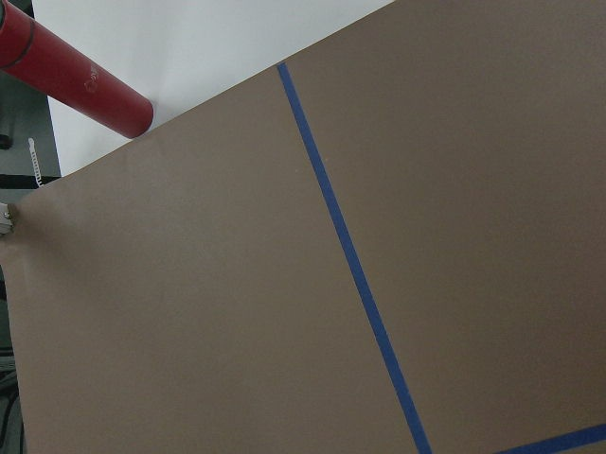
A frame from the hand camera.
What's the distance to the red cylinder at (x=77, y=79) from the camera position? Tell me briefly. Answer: I'd estimate 0.506m.
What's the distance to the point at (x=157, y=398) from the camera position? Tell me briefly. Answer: I'd estimate 0.424m.
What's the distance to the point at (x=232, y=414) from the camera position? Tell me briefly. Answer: I'd estimate 0.397m.
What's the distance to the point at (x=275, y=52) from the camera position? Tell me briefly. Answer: I'd estimate 0.588m.
